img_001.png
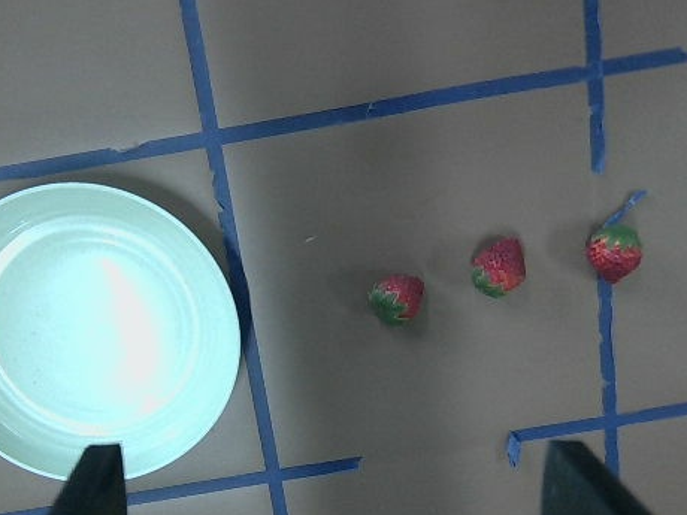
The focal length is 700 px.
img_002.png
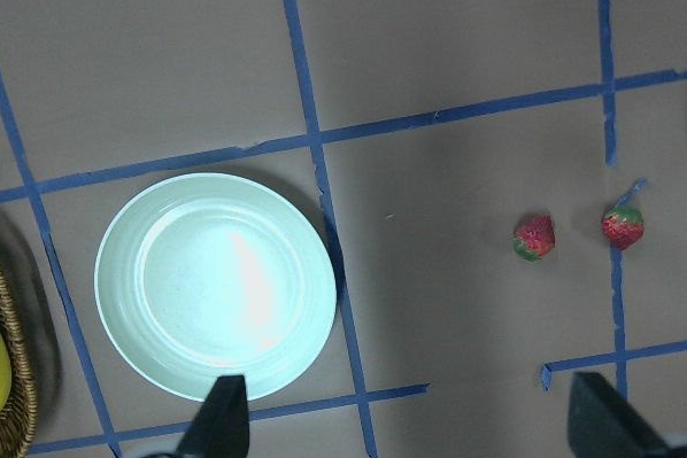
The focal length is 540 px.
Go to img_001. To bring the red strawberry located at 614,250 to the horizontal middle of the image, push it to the left.
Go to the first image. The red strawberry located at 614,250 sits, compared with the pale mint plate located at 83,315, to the right in the photo.
